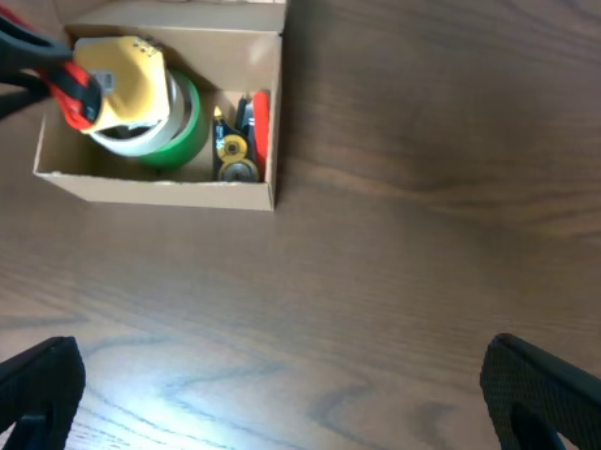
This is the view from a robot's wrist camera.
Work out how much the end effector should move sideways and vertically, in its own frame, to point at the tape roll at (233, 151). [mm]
47 left; 42 down
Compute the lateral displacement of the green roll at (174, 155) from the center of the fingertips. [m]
0.103 left
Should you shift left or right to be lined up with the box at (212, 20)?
left
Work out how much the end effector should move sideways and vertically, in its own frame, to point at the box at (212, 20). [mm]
64 left; 73 up
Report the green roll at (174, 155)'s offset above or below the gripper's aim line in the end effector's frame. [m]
0.046 down
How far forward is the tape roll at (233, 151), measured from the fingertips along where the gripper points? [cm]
32.2
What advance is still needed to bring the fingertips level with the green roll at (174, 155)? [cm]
32.0
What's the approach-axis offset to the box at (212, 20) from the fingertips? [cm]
35.3
